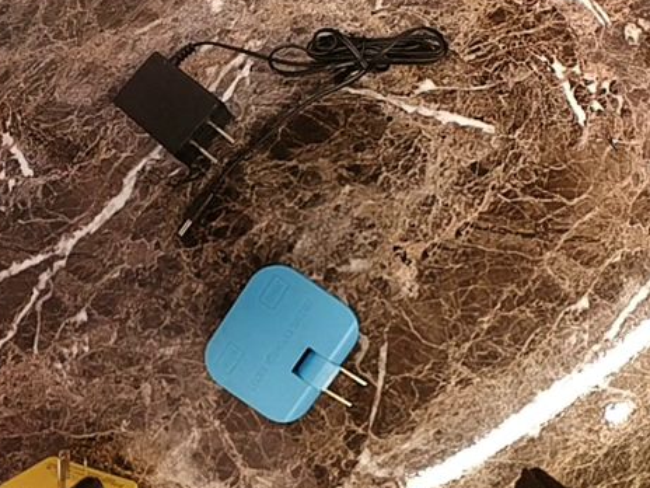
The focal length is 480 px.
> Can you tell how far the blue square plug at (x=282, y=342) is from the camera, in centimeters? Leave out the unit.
21.6
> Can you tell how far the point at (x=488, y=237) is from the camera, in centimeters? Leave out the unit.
23.1
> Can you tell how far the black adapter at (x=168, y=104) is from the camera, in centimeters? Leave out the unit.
21.6
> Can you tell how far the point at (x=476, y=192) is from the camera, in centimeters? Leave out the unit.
23.3
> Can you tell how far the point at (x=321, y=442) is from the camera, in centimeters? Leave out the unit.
22.8
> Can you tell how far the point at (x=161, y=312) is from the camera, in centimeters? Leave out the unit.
23.6
